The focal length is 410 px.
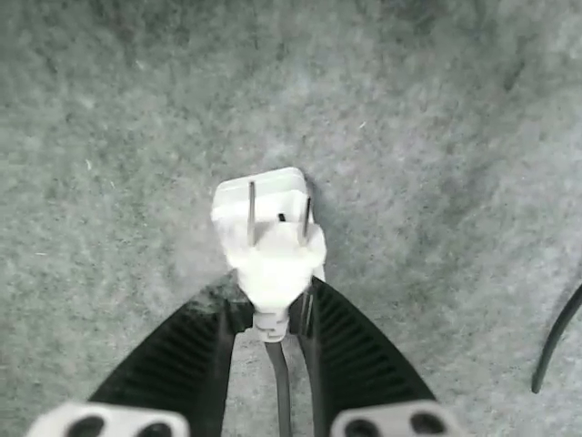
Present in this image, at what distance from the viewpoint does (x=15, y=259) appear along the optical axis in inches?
5.98

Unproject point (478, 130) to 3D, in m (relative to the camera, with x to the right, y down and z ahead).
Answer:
(0.059, -0.029, 0.135)

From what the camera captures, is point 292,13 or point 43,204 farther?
point 43,204

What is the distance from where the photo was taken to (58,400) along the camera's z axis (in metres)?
0.183

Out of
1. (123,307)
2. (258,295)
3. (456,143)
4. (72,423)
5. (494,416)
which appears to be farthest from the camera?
(494,416)

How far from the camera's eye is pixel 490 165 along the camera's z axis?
0.140 m

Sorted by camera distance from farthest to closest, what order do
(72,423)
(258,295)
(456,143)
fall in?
(456,143) → (258,295) → (72,423)

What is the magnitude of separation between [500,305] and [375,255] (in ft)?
0.191

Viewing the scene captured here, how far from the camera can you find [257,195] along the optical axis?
0.125 m

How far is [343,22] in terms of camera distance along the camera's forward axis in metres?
0.120

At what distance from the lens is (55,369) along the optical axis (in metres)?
0.175

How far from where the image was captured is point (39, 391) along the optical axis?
0.180 metres

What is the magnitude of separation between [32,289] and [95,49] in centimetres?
9.5

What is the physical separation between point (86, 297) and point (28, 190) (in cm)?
4.5

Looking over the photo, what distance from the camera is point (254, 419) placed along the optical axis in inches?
7.55

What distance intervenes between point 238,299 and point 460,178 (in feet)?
0.281

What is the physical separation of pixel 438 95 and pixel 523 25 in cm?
3.0

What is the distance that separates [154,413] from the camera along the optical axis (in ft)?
0.247

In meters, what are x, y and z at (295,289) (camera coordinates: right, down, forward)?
(-0.001, 0.020, 0.115)

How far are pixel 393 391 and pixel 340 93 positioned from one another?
8.7 centimetres

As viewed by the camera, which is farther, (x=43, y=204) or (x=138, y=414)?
(x=43, y=204)

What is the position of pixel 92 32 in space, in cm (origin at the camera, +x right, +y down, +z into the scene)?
(-6.0, -5.4, 12.0)

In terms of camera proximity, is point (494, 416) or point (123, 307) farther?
point (494, 416)
